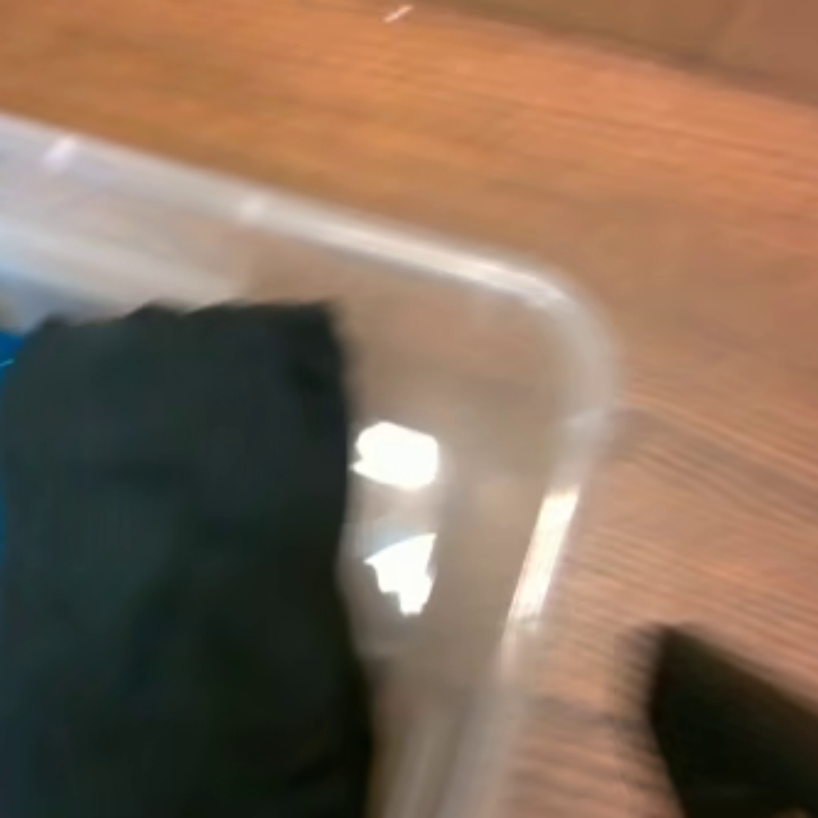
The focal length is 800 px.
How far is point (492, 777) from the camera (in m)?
0.27
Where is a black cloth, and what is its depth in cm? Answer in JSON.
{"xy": [183, 706], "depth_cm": 20.0}
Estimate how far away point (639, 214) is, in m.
0.32
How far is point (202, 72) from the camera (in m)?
0.36
